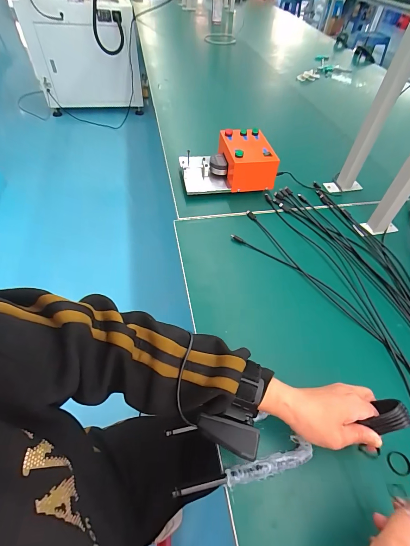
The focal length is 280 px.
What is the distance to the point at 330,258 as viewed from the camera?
549mm

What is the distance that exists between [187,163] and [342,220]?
395mm

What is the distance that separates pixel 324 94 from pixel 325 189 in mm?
890

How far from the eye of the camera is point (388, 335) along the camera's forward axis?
449mm

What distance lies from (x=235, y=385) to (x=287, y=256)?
32.9 centimetres

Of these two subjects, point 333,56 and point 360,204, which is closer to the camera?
point 360,204

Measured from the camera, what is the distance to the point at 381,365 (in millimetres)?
425

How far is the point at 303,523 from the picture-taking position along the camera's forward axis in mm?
310

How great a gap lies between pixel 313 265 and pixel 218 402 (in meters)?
0.344

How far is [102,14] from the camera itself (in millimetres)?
1977

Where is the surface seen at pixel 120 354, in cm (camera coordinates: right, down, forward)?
(-8.5, 8.4, 28.5)

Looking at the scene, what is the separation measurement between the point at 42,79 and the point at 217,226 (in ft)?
7.830

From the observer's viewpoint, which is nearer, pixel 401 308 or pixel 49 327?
pixel 49 327

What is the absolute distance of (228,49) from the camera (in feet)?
5.362

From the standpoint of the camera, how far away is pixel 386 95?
557 mm

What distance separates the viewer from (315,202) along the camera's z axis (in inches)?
26.48

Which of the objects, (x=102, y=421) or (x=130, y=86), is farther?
(x=130, y=86)

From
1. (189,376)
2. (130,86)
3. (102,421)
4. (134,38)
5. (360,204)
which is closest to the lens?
(189,376)

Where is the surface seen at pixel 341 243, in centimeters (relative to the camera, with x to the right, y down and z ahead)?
(29.3, -6.2, 58.4)

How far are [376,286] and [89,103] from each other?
2.695 metres

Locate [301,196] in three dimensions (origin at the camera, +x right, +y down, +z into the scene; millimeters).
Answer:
(236, -186, 673)

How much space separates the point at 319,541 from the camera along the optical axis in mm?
297

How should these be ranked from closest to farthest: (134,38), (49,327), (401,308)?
(49,327) → (401,308) → (134,38)
